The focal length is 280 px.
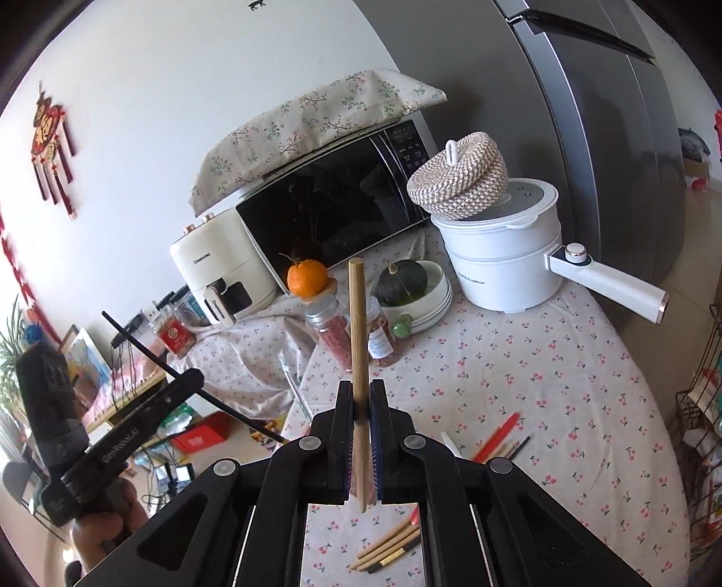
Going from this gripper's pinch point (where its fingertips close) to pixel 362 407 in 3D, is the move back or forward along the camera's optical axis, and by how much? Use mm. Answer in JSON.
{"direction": "back", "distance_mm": 20}

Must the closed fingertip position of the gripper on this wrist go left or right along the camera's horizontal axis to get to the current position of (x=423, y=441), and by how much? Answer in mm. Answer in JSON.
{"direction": "right", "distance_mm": 18}

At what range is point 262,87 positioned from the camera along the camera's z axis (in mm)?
628

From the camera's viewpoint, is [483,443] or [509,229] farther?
[509,229]

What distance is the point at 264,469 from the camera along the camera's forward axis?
0.230 feet

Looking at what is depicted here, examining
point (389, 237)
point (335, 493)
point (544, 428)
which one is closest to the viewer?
point (335, 493)

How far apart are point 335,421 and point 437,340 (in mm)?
422

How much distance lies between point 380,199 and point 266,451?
87.7 cm

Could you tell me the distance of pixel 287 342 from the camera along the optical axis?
707 mm

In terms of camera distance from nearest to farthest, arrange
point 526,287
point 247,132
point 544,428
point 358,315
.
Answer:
point 358,315, point 544,428, point 526,287, point 247,132

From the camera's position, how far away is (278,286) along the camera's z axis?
0.781 meters

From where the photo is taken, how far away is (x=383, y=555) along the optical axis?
23.1 cm

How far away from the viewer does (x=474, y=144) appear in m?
0.342

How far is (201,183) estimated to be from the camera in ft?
1.472

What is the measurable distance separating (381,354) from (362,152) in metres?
0.428

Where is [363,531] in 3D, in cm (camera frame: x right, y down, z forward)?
(0.1, 26.5, 27.1)

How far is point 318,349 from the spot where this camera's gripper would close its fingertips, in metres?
0.508

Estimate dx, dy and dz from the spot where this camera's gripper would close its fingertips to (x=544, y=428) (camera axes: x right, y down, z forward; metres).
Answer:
(0.224, 0.101, 0.142)

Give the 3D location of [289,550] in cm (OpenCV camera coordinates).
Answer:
(-1.5, 4.8, 4.0)

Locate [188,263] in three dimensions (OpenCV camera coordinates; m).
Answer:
(-0.457, -0.142, 0.617)

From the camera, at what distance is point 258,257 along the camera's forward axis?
0.718 m

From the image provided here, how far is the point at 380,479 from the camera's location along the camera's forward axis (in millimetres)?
67

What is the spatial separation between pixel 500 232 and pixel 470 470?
363 mm

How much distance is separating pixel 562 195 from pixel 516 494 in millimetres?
604

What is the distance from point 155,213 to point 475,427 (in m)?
1.102

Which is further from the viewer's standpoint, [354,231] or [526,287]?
[354,231]

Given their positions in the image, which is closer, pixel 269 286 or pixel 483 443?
pixel 483 443
